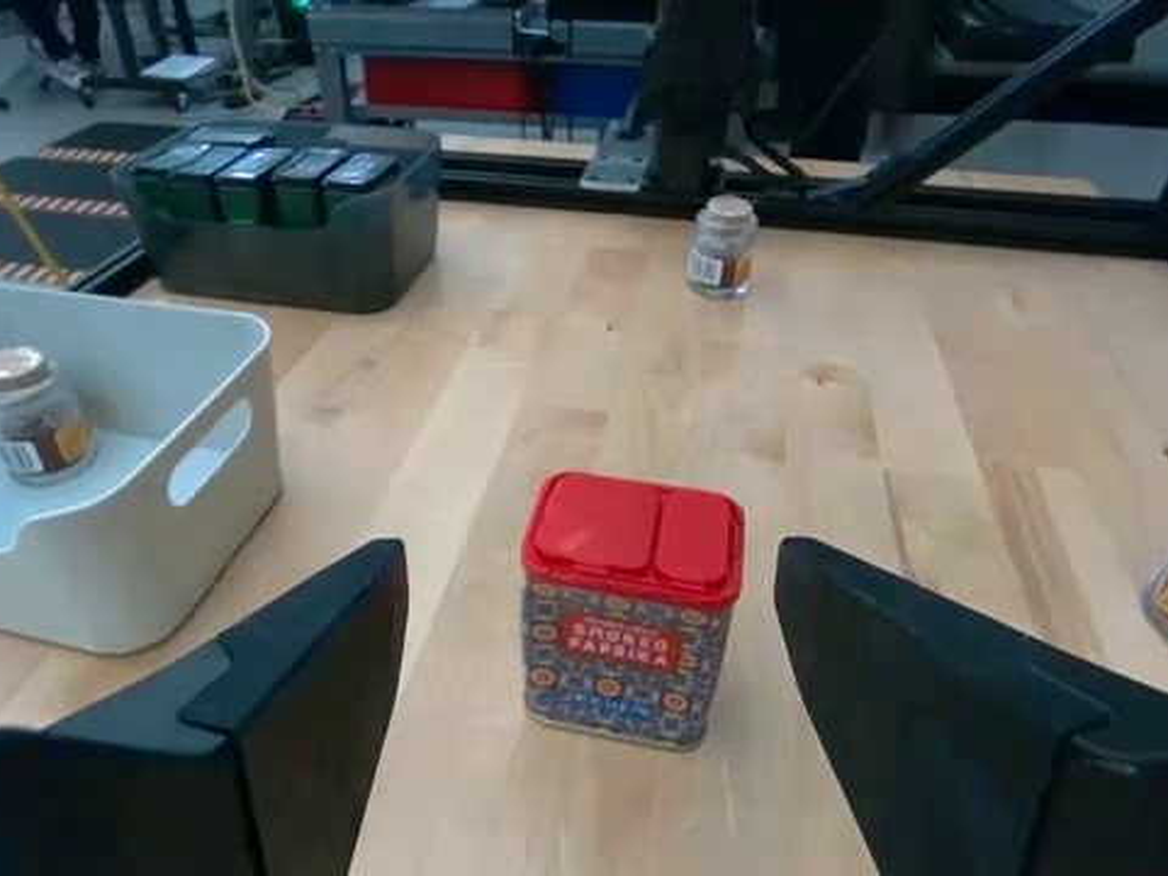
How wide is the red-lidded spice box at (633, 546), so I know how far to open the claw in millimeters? 61 mm.
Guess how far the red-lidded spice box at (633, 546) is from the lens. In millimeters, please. 234 mm.
